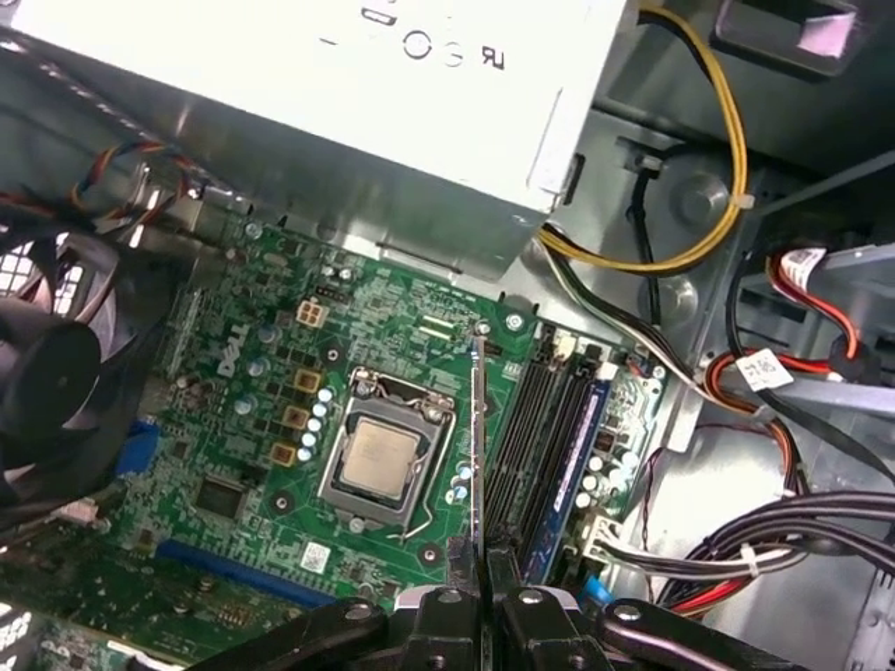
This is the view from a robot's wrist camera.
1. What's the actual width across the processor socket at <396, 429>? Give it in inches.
About 1.9 in
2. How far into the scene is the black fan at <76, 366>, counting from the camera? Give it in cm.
About 17.3 cm
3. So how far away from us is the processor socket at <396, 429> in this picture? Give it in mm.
About 261 mm
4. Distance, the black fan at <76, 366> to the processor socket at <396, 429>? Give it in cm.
About 13.3 cm
